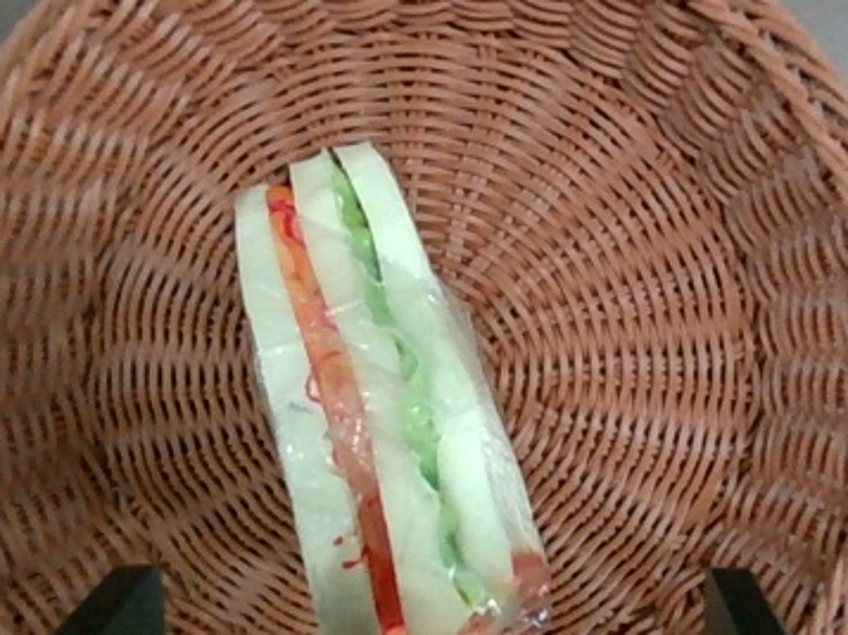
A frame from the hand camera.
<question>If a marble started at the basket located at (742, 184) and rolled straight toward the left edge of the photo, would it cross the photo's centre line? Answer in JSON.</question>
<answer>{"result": "yes"}</answer>
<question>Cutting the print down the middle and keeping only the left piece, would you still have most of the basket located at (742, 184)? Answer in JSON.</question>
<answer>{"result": "no"}</answer>
